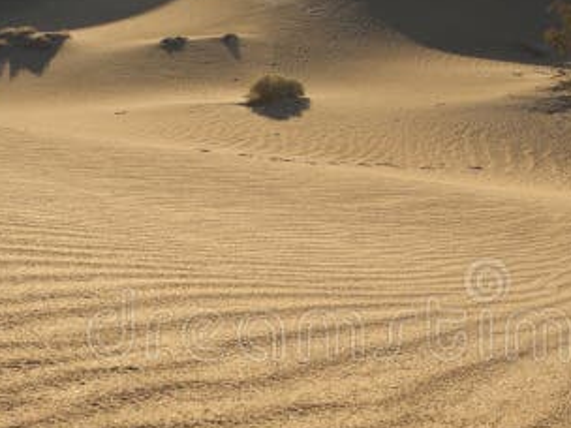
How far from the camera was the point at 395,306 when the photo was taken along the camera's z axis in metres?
3.13

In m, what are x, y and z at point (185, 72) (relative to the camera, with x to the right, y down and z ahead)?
(-1.86, -2.67, 14.54)

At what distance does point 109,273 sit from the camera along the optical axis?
299 centimetres

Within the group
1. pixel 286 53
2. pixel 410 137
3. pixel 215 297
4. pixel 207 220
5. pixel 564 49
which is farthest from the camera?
pixel 286 53

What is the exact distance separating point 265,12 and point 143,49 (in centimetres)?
466

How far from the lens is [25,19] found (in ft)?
68.9

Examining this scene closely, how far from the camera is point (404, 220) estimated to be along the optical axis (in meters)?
5.49

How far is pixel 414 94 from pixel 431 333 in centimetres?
1088

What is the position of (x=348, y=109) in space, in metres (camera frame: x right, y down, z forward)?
(1.06, -1.61, 11.53)

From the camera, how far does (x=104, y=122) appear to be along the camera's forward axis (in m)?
10.2

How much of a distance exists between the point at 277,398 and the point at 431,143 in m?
8.33

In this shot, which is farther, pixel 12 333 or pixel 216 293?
pixel 216 293

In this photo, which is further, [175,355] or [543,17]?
[543,17]

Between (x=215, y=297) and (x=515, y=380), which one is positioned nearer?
(x=515, y=380)

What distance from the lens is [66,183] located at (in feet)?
16.8

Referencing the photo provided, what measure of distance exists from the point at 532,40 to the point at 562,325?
16.3 m

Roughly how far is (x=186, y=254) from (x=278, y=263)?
18.6 inches

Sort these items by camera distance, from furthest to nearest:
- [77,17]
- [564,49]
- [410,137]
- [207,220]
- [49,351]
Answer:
1. [77,17]
2. [564,49]
3. [410,137]
4. [207,220]
5. [49,351]

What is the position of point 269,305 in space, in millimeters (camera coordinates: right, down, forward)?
(-56, 387, 2922)

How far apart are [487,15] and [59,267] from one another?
60.1 ft

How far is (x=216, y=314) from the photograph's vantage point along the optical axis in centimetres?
269

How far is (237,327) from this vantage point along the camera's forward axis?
2571 millimetres

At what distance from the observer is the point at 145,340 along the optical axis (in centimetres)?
231
